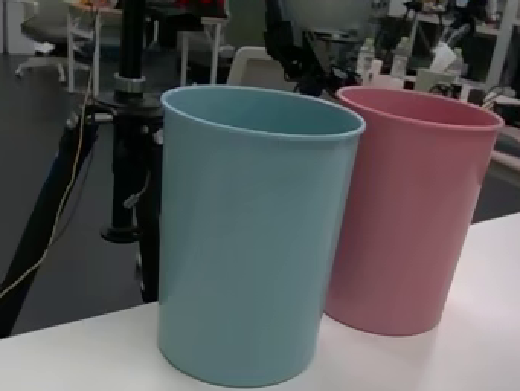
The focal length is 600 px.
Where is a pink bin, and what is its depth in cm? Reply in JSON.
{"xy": [412, 205], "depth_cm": 54.9}
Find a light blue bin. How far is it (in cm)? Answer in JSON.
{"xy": [247, 234], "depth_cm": 43.9}
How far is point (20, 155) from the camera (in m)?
3.48
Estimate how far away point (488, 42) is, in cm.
715.2
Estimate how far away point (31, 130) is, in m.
3.94
